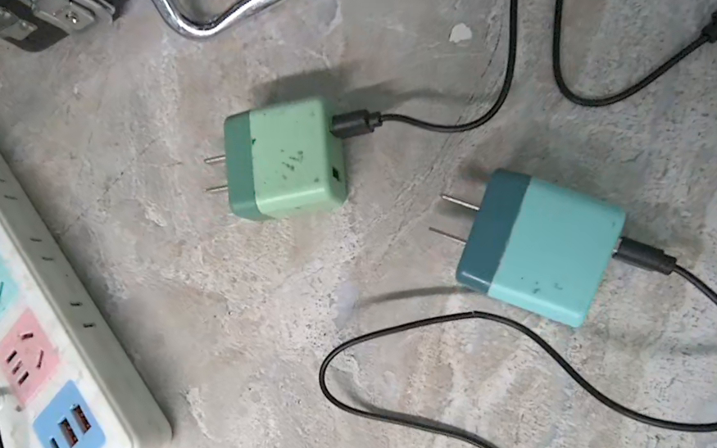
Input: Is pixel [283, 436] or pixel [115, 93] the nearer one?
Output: pixel [283, 436]
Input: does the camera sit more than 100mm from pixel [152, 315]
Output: yes
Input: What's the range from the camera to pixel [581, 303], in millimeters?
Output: about 194mm
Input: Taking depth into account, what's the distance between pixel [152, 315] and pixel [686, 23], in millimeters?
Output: about 250mm
